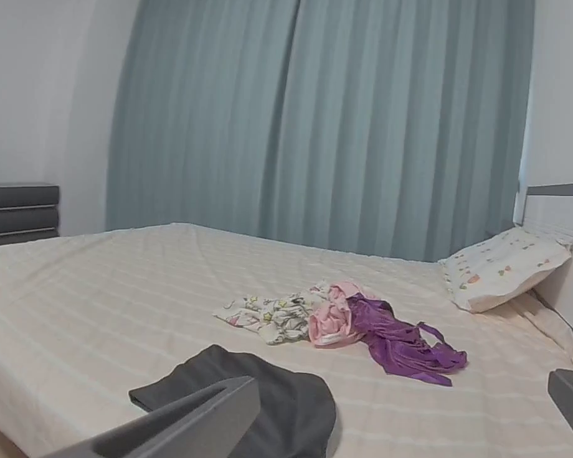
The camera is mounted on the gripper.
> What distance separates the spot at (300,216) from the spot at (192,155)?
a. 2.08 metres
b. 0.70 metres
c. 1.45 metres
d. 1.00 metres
d.
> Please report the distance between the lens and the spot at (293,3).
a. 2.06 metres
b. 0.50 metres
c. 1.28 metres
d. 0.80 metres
a.
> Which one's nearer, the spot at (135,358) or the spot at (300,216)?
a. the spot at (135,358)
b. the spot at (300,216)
a.
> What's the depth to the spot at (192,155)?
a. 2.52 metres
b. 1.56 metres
a.
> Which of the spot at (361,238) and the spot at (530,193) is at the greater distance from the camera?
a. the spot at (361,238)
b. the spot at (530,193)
a.
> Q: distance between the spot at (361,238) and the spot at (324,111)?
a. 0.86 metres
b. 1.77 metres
a.
